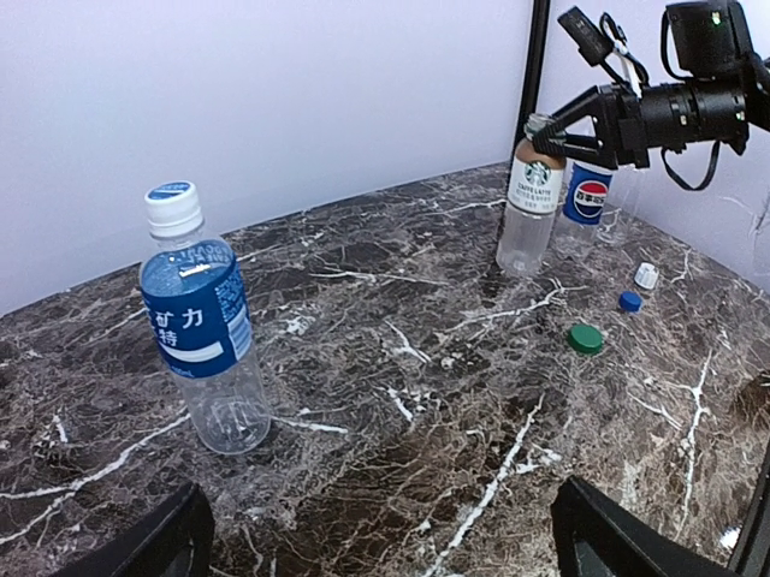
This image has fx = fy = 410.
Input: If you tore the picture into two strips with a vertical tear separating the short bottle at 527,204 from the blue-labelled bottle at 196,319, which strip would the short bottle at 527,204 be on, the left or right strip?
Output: Right.
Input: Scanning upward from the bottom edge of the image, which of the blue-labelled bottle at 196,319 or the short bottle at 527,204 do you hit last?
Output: The short bottle.
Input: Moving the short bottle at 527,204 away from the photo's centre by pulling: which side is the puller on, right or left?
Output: Right.
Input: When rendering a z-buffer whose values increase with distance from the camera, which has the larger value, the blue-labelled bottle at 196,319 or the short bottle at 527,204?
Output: The short bottle.
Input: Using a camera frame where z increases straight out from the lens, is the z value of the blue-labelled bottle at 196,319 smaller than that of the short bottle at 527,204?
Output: Yes.
